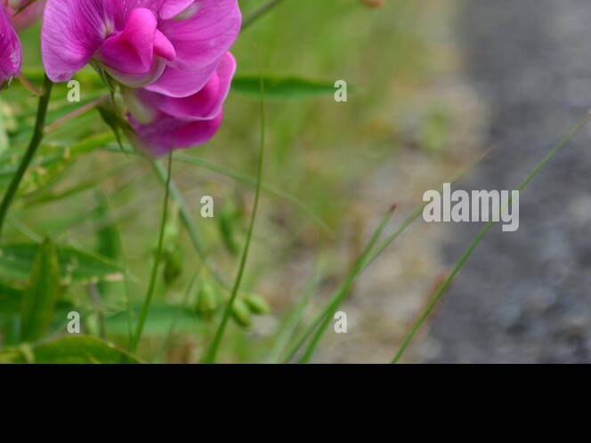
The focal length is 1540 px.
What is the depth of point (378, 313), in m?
0.398
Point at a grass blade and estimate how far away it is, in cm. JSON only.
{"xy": [246, 251], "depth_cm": 25.5}
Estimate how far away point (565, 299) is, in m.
0.364
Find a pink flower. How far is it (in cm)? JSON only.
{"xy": [141, 7], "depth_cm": 22.5}
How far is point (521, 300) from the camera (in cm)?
37.0
